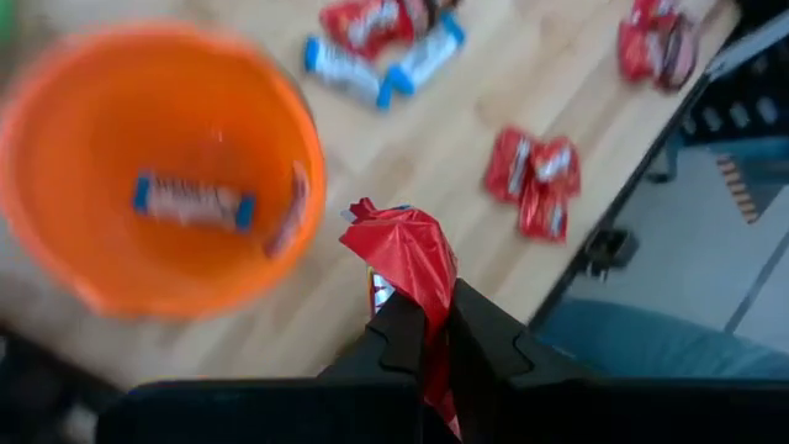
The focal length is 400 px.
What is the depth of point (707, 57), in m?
0.562
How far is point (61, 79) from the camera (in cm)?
20.9
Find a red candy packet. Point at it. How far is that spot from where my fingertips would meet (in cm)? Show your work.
Where the fingertips would meet: pixel (434, 296), depth ≈ 11.0 cm
Red candy packet: pixel (508, 173), depth ≈ 45.4 cm
Forward = object depth - fingertip depth = 45.4 - 11.0 = 34.4 cm
Right of the fingertips ≈ 11.6 cm
Down from the fingertips ≈ -7.9 cm
Distance = √(forward² + right² + down²) = √(34.4² + 11.6² + (-7.9)²) = 37.2 cm
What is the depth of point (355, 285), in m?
0.411
